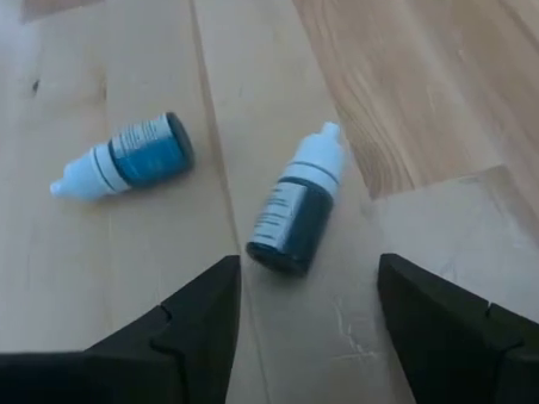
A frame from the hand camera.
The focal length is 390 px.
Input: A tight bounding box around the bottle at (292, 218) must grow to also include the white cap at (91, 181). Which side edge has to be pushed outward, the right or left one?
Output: Left.
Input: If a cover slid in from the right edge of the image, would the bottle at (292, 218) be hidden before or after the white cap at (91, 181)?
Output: Before.
